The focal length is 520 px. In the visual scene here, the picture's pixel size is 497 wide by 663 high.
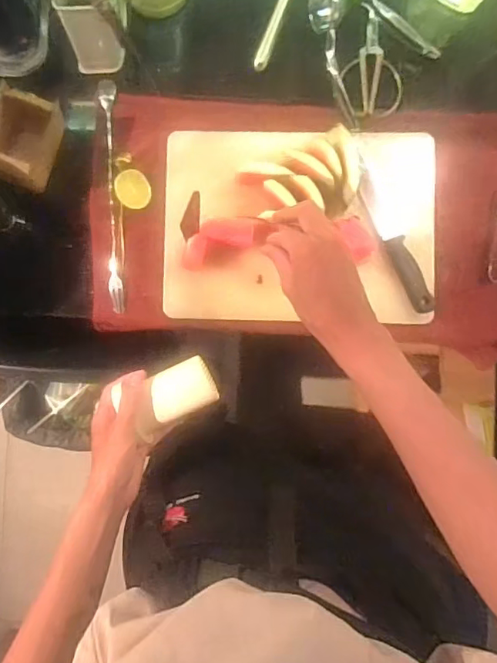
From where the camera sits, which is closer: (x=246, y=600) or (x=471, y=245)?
(x=246, y=600)

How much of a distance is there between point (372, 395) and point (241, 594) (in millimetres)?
186

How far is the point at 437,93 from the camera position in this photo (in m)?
0.79

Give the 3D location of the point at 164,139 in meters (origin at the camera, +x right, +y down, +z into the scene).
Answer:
(-0.115, -0.254, 0.660)

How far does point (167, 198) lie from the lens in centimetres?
65.8

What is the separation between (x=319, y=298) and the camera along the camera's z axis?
1.537ft

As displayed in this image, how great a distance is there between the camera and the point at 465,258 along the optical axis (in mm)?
712

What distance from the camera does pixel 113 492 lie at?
51.6 centimetres

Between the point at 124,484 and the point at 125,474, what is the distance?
0.40 inches

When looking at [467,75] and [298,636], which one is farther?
[467,75]

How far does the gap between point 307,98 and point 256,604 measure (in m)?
0.68

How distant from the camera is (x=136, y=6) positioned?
63.0 centimetres

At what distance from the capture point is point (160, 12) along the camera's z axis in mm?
655

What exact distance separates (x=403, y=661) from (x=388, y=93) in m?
0.62

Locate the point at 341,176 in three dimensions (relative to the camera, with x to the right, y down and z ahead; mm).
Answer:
(106, -190, 639)

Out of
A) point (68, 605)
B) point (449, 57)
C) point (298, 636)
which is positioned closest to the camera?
point (298, 636)

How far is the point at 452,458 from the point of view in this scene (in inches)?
16.68

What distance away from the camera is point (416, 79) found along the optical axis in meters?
0.81

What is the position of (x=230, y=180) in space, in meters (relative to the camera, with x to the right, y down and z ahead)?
(-0.029, -0.198, 0.662)

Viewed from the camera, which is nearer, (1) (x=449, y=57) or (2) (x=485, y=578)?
(2) (x=485, y=578)

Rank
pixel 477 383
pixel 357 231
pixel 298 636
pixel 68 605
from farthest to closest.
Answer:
1. pixel 477 383
2. pixel 357 231
3. pixel 68 605
4. pixel 298 636

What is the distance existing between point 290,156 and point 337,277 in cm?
25.0

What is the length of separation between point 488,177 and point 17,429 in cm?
89.7
